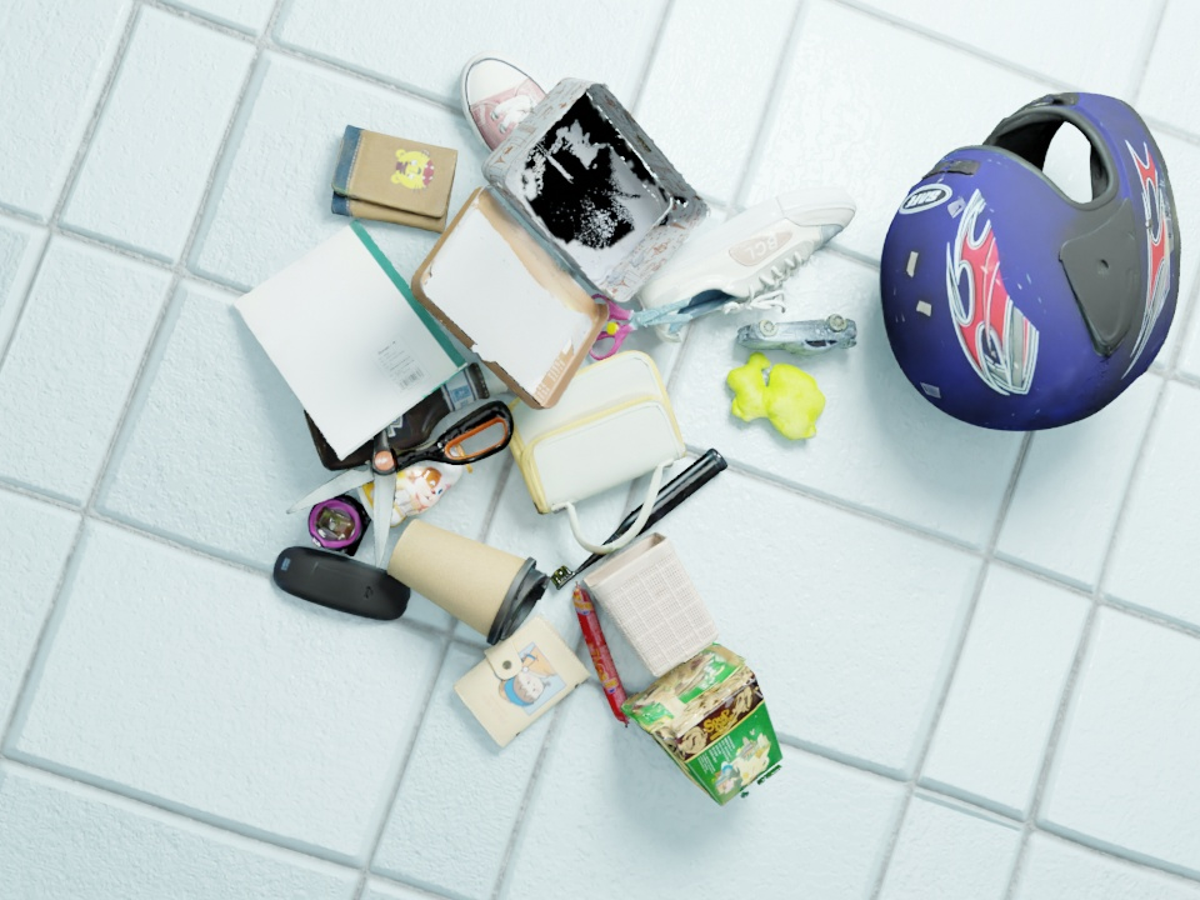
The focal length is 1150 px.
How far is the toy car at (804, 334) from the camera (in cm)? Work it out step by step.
Edges: (737, 341), (856, 332)
Real span ≈ 12.1 cm
Span in the image = sqrt((856 - 737)^2 + (341 - 332)^2) = 119 px
Distance = focal length * real span / span in the image = 1150 * 12.1 / 119 = 116.9 cm
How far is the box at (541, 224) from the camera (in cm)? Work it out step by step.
Edges: (639, 126), (464, 345)
Real span ≈ 25.8 cm
Span in the image = sqrt((639 - 464)^2 + (345 - 126)^2) = 280 px
Distance = focal length * real span / span in the image = 1150 * 25.8 / 280 = 106.0 cm
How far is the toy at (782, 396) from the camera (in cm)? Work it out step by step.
Edges: (726, 376), (821, 415)
Real span ≈ 10.4 cm
Span in the image = sqrt((821 - 726)^2 + (415 - 376)^2) = 103 px
Distance = focal length * real span / span in the image = 1150 * 10.4 / 103 = 116.1 cm
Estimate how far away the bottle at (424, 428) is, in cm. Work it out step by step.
Edges: (318, 459), (504, 403)
Real span ≈ 19.1 cm
Span in the image = sqrt((504 - 318)^2 + (459 - 403)^2) = 194 px
Distance = focal length * real span / span in the image = 1150 * 19.1 / 194 = 113.2 cm
